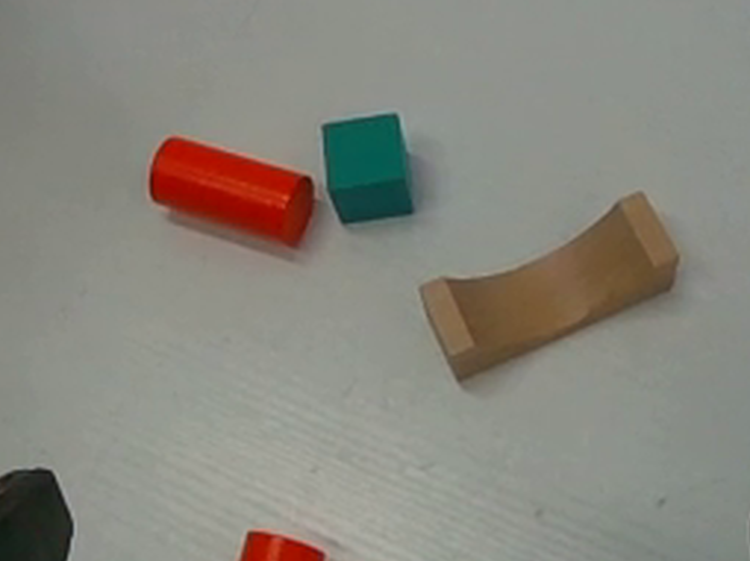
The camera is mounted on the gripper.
**Question:** If this photo were mirrored horizontally, would the teal cube seen at (x=369, y=165) appear to the right or left of the red cylinder seen at (x=233, y=186)?
**Answer:** left

**Question:** If the red cylinder seen at (x=233, y=186) and the teal cube seen at (x=369, y=165) were packed in a box in reverse order from how the photo shows them, which side would the teal cube seen at (x=369, y=165) be on, right or left?
**Answer:** left

